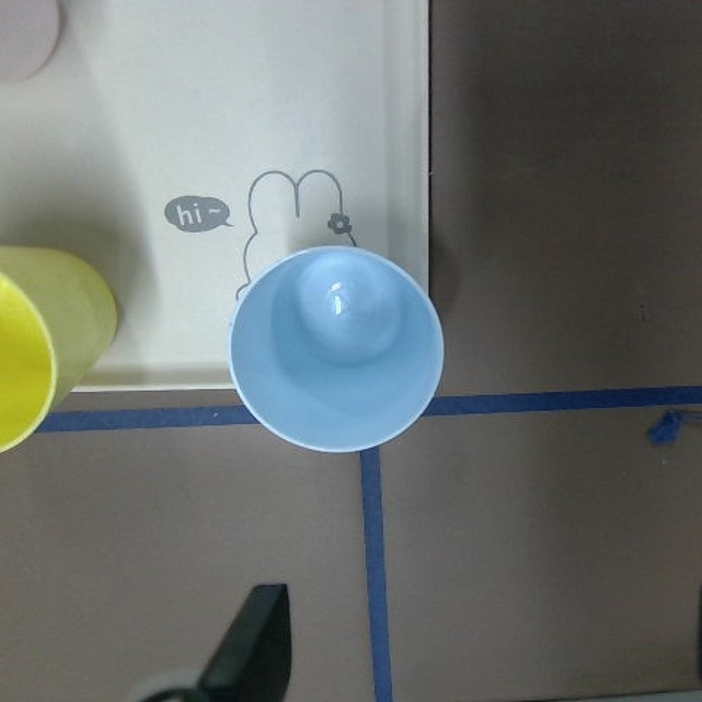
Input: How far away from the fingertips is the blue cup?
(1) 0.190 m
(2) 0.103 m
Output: (1) 0.190 m
